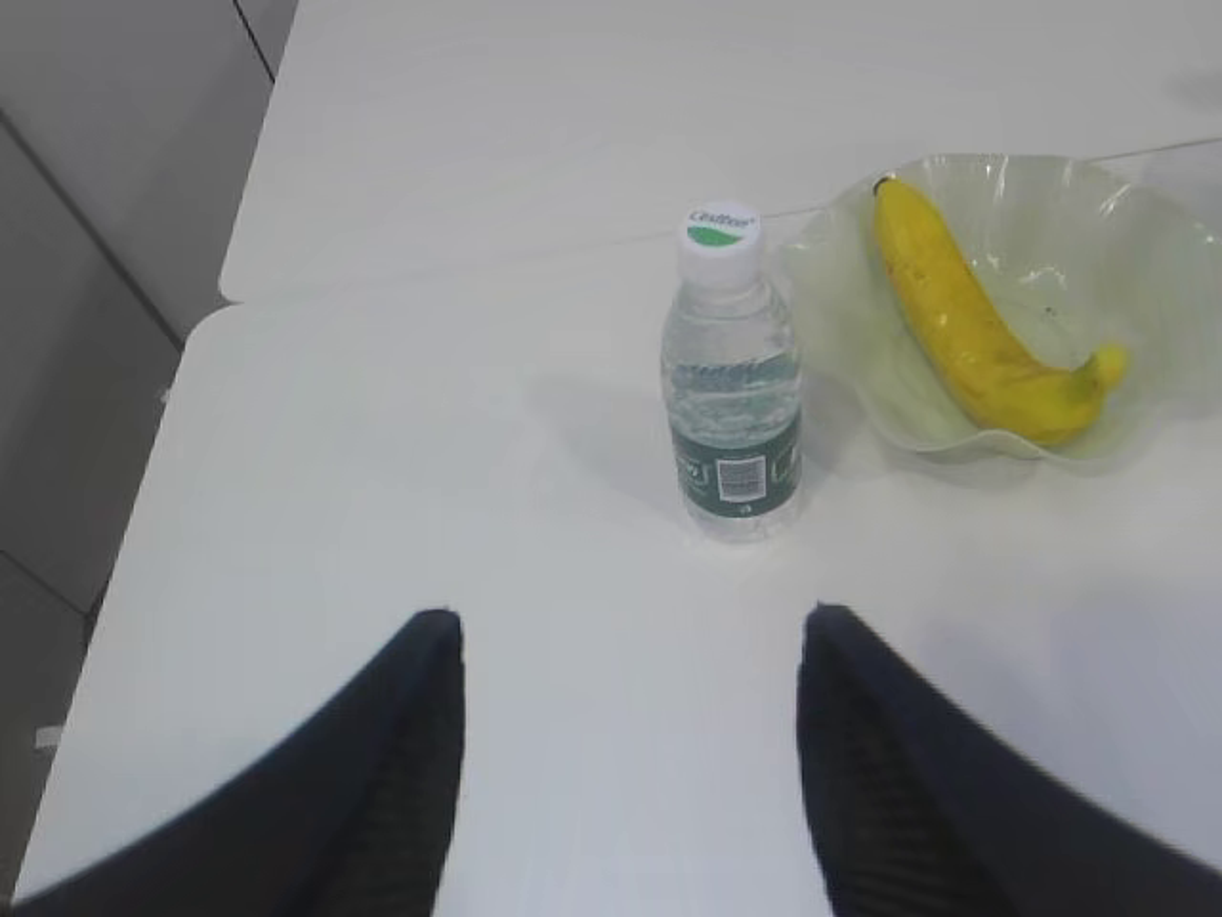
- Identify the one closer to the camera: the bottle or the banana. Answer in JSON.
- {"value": "bottle"}
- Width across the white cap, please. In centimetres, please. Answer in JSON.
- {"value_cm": 2.8}
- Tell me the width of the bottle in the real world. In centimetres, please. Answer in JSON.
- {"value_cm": 5.4}
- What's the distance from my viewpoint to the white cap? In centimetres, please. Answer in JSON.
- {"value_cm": 32.6}
